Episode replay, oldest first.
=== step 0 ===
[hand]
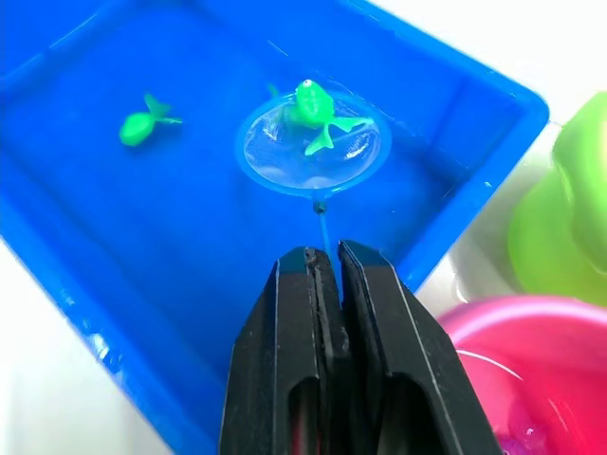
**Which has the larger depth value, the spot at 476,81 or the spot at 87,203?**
spot at 87,203

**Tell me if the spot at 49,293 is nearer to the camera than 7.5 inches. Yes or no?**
yes

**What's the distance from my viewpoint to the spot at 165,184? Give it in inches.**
8.4

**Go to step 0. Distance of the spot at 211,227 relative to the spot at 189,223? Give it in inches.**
0.5

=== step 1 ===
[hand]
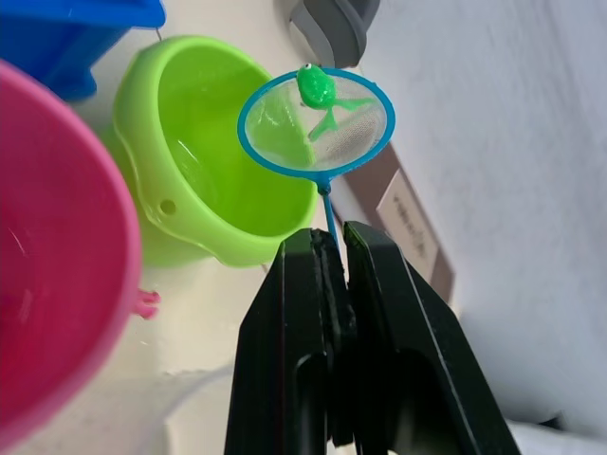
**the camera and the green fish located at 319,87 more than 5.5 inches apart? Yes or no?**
yes

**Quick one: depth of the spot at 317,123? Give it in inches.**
7.0

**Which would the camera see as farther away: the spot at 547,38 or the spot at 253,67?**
spot at 547,38

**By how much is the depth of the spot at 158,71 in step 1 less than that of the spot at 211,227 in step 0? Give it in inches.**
1.7

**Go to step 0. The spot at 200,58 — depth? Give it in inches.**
9.8

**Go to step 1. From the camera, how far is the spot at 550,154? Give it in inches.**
22.0

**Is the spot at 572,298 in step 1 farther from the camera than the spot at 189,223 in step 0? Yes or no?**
yes

